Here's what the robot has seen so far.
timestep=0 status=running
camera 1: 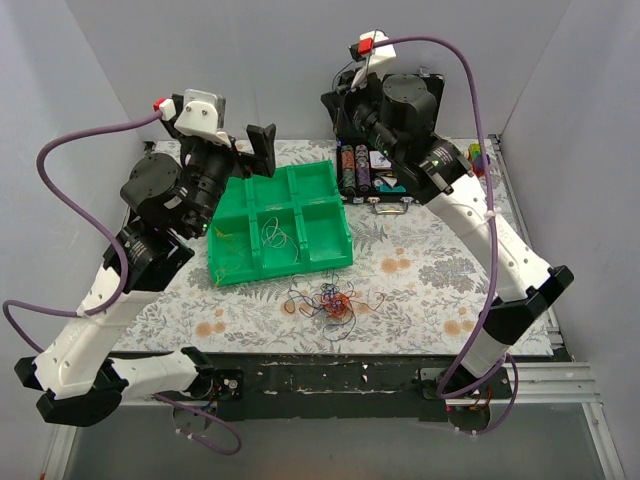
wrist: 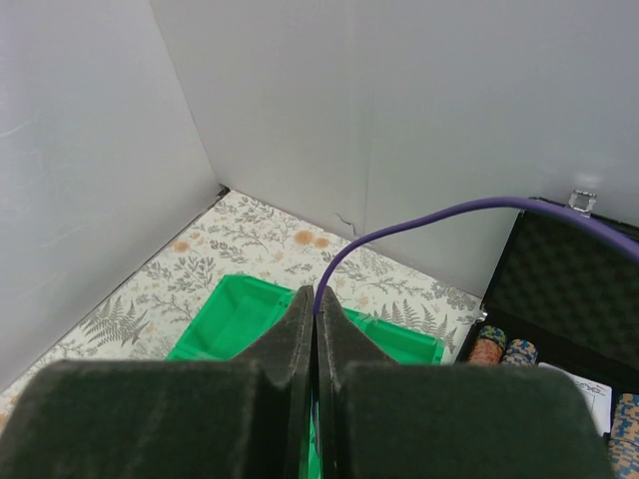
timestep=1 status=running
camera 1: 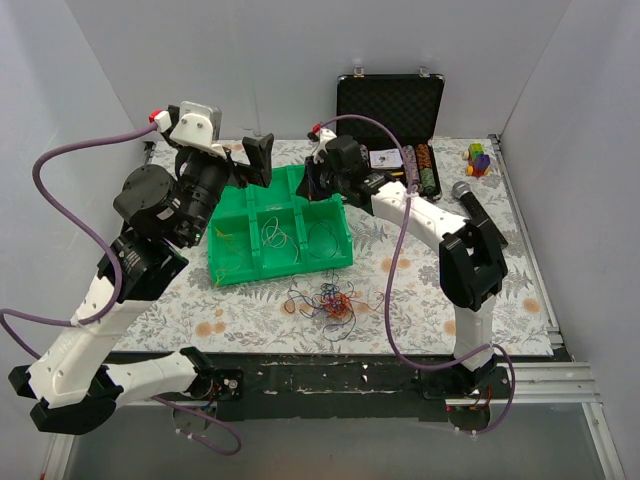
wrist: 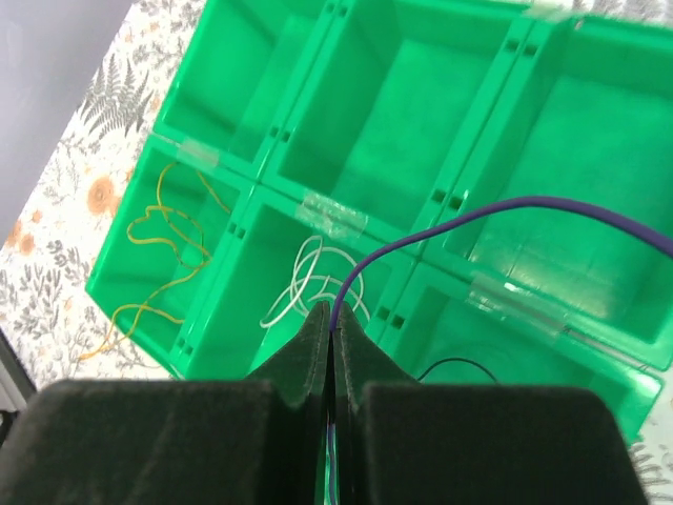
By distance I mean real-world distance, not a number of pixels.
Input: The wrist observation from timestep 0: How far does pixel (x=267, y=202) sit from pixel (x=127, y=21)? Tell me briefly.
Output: From pixel (x=127, y=21) to pixel (x=267, y=202) it is 419 mm.
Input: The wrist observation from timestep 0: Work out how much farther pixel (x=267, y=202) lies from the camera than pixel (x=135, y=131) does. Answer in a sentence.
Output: Pixel (x=267, y=202) sits deeper in the scene than pixel (x=135, y=131), by 167 mm.
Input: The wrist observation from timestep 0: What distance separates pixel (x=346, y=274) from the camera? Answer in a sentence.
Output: The distance between the camera and pixel (x=346, y=274) comes out to 733 mm.
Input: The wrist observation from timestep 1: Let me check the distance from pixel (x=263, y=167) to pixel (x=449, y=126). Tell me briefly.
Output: distance from pixel (x=263, y=167) to pixel (x=449, y=126) is roughly 141 mm
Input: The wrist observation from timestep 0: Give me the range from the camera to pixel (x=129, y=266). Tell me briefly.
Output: The depth of pixel (x=129, y=266) is 831 mm.
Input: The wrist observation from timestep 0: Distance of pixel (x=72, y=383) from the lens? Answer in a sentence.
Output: From where the picture was taken, pixel (x=72, y=383) is about 33 mm away.
